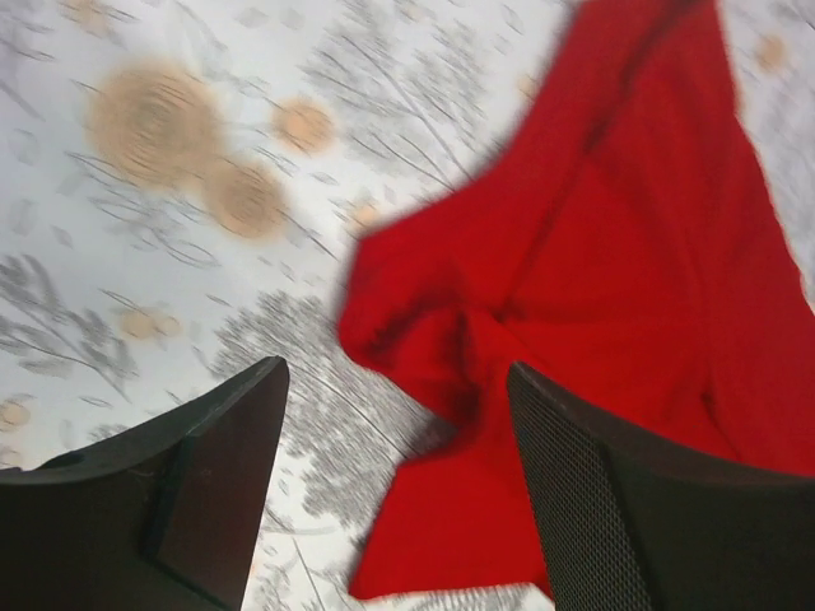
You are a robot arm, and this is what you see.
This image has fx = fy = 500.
How far ahead of your fingertips is the red cloth at pixel [611, 293], counting only the way the gripper faces? A rough figure will do.
10 cm
What left-right shift would put the TCP in line with the red cloth at pixel [611, 293]? A rough figure will do.
12 cm right
